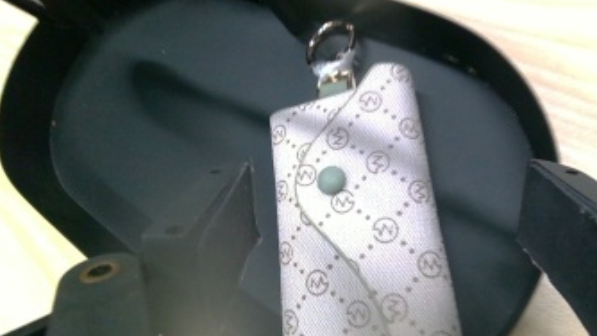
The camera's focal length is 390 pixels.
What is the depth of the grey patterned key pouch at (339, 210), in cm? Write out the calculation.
Physical size ≈ 5.8 cm
Edge pixels: (277, 214), (434, 205)
Apparent size = √((434 - 277)² + (214 - 205)²) = 157 px
Depth = focal length · physical size / apparent size = 390 · 5.8 / 157 = 14.4 cm
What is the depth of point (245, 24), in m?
0.21
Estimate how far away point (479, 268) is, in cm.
14.1
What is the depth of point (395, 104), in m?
0.14
